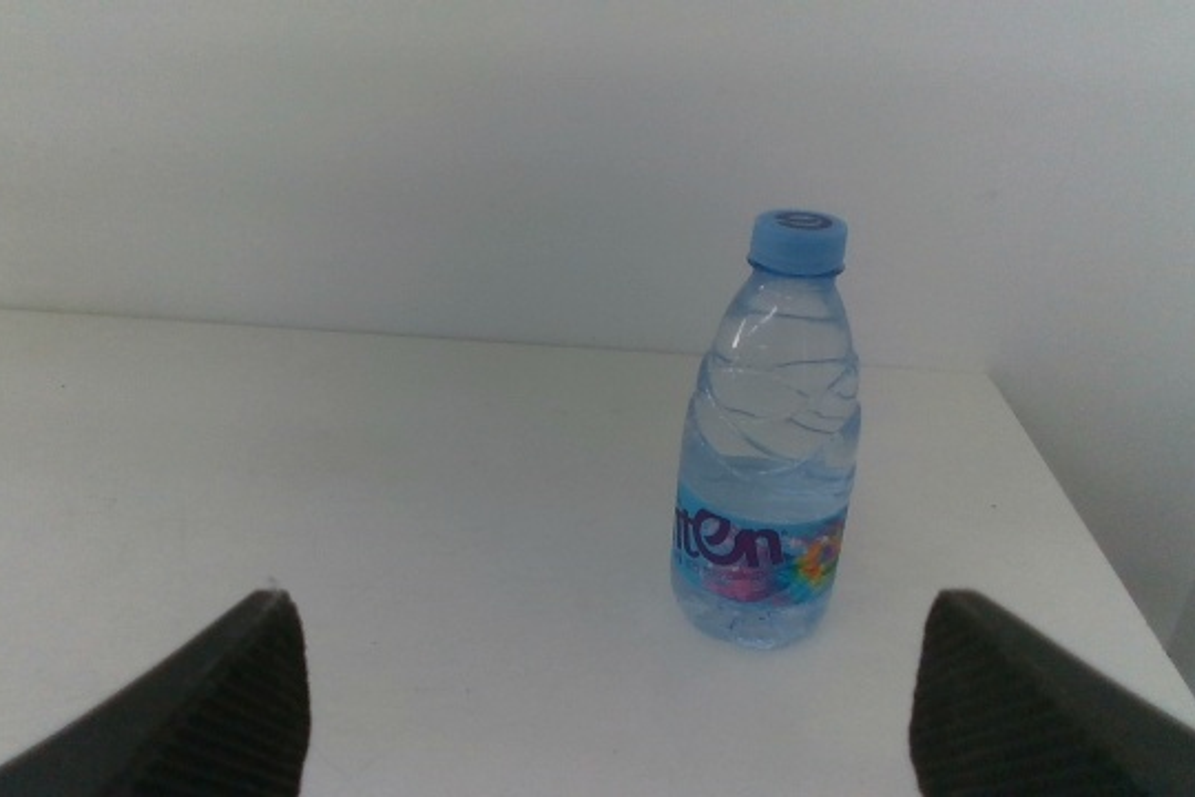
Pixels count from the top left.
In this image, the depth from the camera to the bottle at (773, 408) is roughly 34.6 cm.
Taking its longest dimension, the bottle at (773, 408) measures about 16.4 cm.
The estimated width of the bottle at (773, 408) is 6.0 cm.
